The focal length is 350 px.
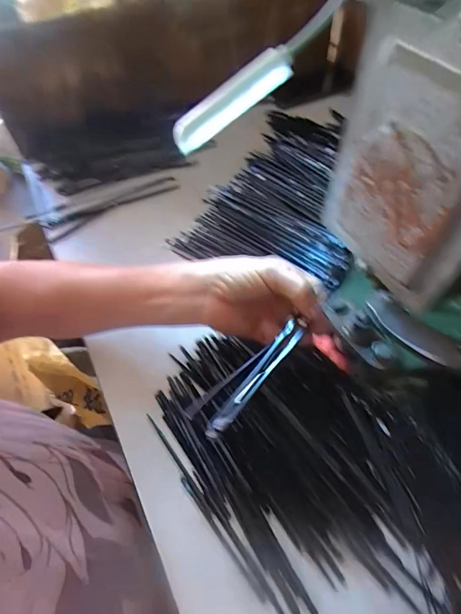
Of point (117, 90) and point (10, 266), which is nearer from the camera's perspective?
point (10, 266)

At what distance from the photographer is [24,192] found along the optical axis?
150.5 cm

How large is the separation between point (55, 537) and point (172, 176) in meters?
0.442

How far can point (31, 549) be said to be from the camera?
184 millimetres

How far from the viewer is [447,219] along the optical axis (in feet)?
0.484

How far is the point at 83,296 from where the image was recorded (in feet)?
0.979

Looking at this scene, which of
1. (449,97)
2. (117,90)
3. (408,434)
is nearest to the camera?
(449,97)

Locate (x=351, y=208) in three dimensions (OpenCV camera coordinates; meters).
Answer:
(0.067, -0.055, 0.192)

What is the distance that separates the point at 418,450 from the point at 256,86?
0.301 m

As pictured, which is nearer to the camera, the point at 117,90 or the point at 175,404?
the point at 175,404

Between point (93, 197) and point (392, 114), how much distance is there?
1.409 feet

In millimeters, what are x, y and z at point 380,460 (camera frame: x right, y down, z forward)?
(124, 126, 284)

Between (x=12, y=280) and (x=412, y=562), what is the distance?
1.268 feet

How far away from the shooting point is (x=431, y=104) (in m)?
0.131

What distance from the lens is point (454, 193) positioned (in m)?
0.140

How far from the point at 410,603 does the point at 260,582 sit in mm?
102

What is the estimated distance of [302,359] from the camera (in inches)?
13.12

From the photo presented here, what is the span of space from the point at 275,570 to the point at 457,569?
0.126 meters

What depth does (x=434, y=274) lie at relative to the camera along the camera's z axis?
6.62 inches

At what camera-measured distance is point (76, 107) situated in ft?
2.188

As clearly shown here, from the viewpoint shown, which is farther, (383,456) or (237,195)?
(237,195)

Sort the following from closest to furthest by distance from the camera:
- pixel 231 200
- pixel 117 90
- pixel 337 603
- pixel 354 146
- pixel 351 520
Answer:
pixel 354 146 → pixel 337 603 → pixel 351 520 → pixel 231 200 → pixel 117 90

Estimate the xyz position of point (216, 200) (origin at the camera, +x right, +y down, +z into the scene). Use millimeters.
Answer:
(-17, -136, 440)
